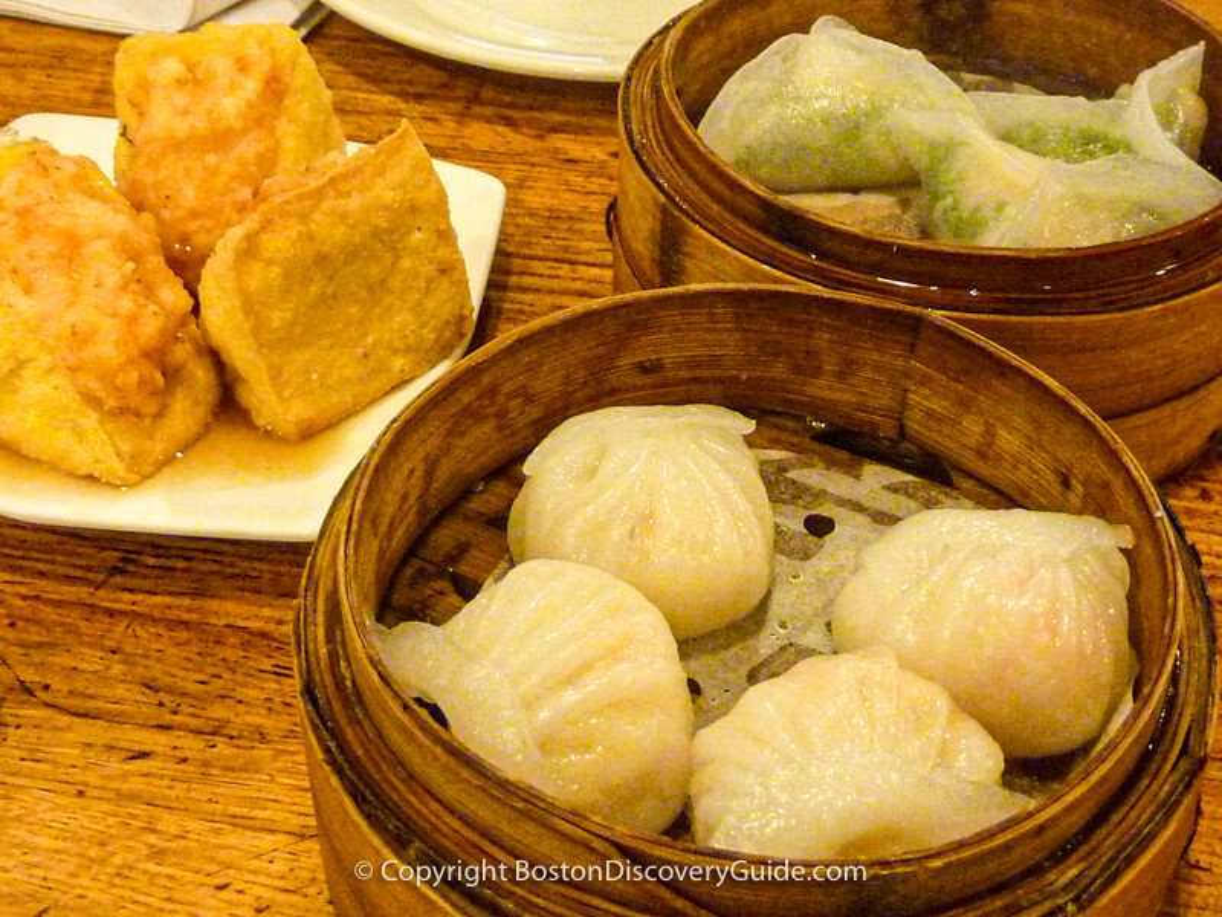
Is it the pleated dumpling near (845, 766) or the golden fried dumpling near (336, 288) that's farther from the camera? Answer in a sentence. The golden fried dumpling is further away.
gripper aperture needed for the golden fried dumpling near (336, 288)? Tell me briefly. 4.9 centimeters
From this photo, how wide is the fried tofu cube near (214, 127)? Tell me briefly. Roughly 4.9 centimeters.
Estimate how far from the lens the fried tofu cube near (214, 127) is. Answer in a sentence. The depth is 37.7 centimeters.
